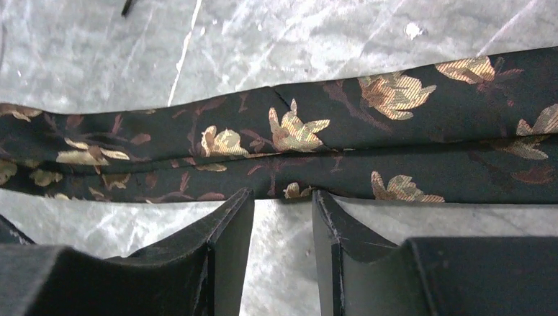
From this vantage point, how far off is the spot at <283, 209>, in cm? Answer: ~16.2 centimetres
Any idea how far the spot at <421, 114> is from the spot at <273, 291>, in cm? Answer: ~11.6 centimetres
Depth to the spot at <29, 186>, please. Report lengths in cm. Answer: ~22.9 centimetres
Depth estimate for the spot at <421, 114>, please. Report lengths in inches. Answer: ~4.9 inches
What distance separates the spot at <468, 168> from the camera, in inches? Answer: ~4.8 inches
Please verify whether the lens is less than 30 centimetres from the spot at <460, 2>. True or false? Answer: true
